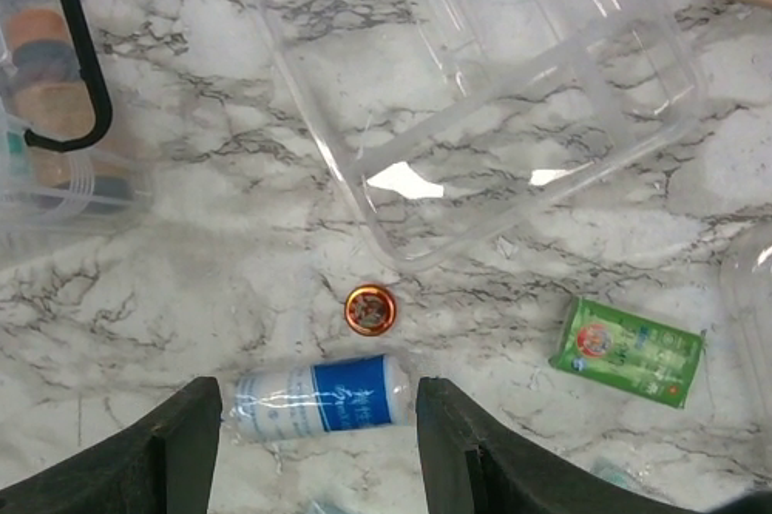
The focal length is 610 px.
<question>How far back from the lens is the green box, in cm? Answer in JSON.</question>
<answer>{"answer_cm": 26}</answer>
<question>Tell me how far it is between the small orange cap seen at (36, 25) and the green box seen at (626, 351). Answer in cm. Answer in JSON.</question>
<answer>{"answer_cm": 32}</answer>
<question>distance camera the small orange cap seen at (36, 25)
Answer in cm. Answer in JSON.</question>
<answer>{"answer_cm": 29}</answer>
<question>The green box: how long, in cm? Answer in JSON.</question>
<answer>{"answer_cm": 6}</answer>
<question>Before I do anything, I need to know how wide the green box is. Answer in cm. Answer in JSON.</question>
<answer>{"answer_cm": 3}</answer>
